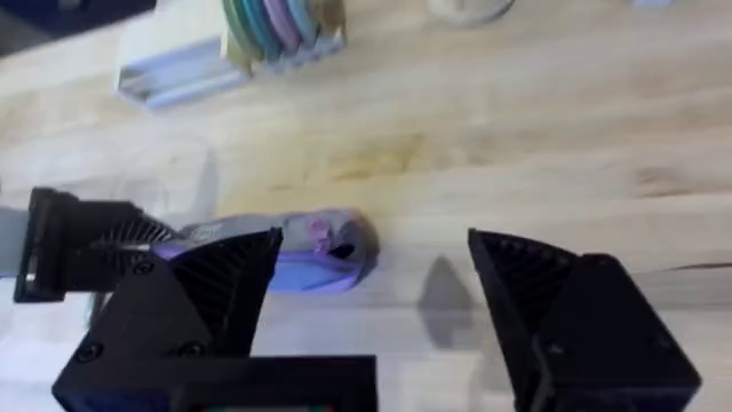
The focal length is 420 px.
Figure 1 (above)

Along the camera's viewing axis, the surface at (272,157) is 50.3 centimeters out.
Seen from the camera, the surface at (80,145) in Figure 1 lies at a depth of 63.6 centimeters.
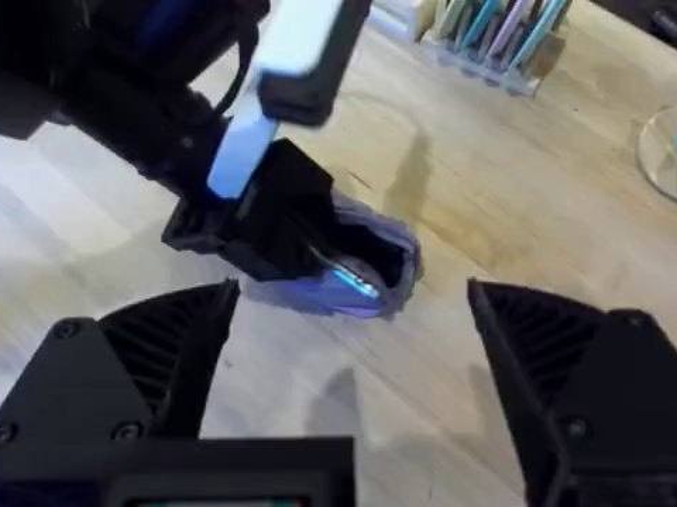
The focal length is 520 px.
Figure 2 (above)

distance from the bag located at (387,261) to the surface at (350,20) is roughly 23.6 centimeters
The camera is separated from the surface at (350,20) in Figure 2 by 21.0 centimeters.
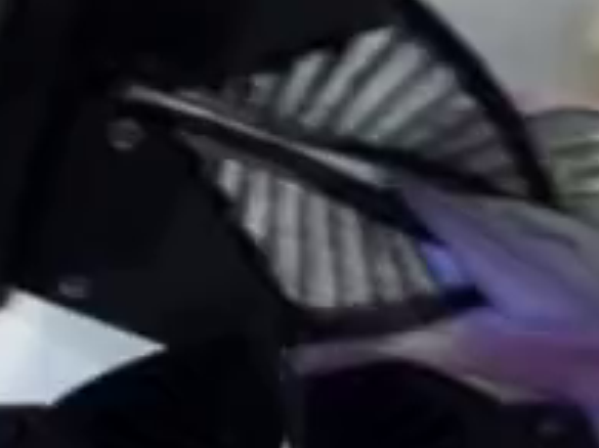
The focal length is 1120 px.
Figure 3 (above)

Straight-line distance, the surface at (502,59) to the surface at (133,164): 15.4 centimeters.
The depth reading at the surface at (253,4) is 20.6 centimeters.
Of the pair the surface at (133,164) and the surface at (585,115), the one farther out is the surface at (585,115).
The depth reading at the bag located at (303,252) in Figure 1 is 35.9 centimeters.
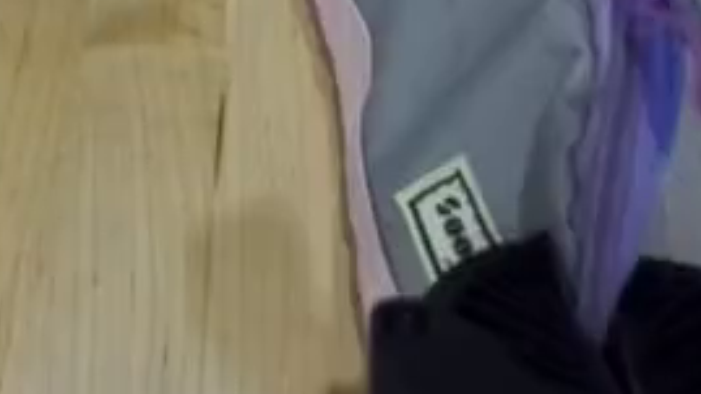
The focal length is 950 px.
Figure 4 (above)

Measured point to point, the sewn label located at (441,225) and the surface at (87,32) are 16.1 centimeters apart.
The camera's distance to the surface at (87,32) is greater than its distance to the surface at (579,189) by 12.4 centimeters.
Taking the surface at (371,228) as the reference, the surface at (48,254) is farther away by 6.0 centimeters.
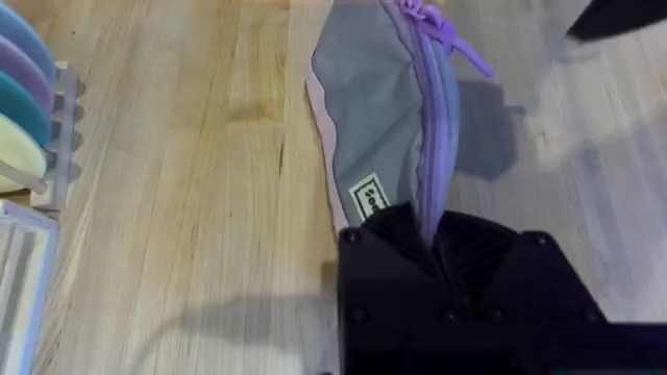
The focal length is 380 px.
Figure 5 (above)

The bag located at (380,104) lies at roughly 22.1 centimeters from the camera.
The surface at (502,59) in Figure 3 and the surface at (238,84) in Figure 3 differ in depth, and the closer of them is the surface at (238,84) in Figure 3.
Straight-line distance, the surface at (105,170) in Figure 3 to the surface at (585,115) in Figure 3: 11.1 centimeters.
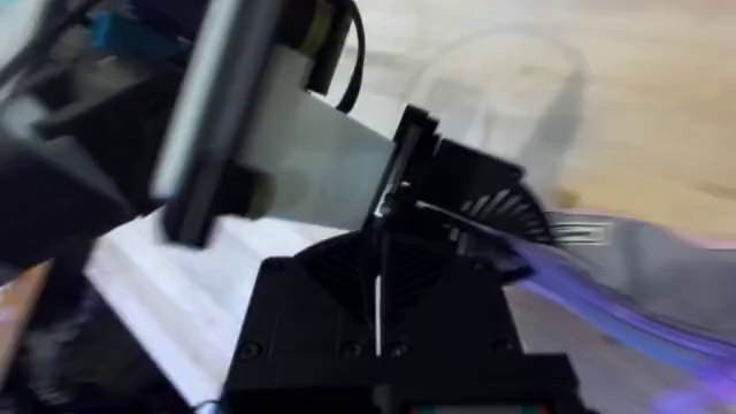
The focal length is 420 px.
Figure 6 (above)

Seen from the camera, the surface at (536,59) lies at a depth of 37.8 centimeters.
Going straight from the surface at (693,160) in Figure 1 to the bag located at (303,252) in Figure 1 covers 33.6 centimeters.
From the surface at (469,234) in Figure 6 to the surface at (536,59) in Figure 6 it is 20.5 centimeters.
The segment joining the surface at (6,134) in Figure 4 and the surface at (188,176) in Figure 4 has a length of 6.0 centimeters.
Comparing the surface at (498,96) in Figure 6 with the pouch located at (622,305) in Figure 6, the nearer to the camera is the pouch located at (622,305) in Figure 6.
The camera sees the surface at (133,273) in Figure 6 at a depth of 67.8 centimeters.
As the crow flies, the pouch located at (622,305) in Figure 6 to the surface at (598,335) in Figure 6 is 10.0 centimeters.
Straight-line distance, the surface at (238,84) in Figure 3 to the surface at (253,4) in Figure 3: 1.5 centimeters.
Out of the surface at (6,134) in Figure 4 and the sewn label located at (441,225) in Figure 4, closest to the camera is the sewn label located at (441,225) in Figure 4.
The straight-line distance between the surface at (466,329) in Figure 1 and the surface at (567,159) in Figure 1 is 18.1 centimeters.
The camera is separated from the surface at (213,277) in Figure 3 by 20.8 centimeters.
